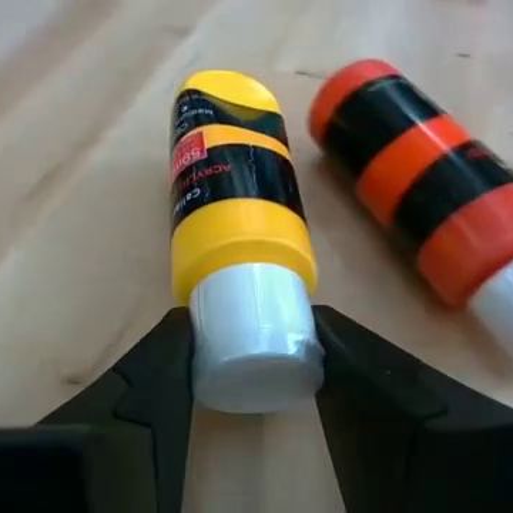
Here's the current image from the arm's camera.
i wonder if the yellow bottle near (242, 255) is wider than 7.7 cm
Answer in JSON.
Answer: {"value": false}
